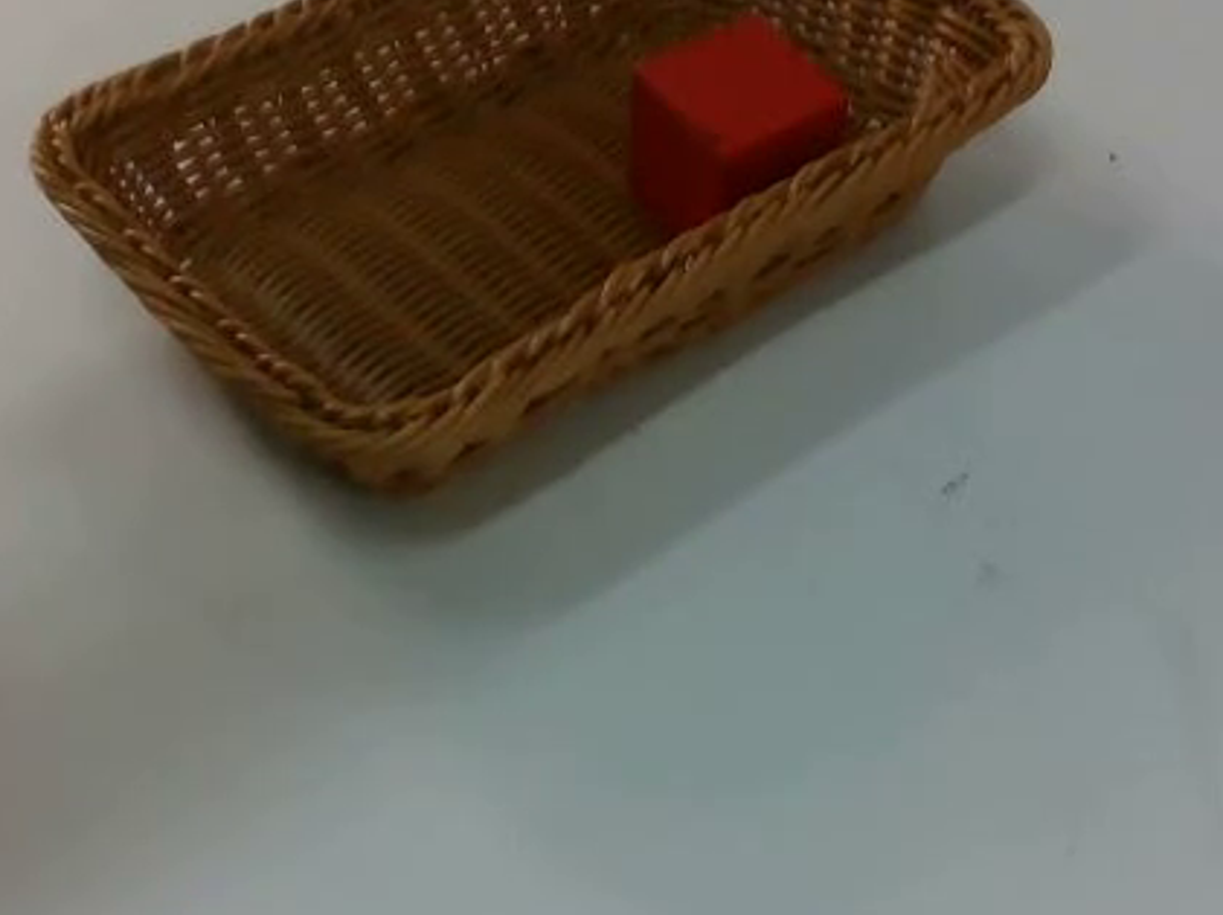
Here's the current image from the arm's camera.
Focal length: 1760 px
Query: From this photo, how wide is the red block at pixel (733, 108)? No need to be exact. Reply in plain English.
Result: The span of the red block at pixel (733, 108) from edge to edge is 65 mm.
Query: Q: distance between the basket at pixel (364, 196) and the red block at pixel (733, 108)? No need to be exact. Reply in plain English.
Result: A string stretched from the basket at pixel (364, 196) to the red block at pixel (733, 108) would measure 135 mm.
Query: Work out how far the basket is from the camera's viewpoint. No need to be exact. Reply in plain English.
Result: The basket is at a depth of 610 mm.
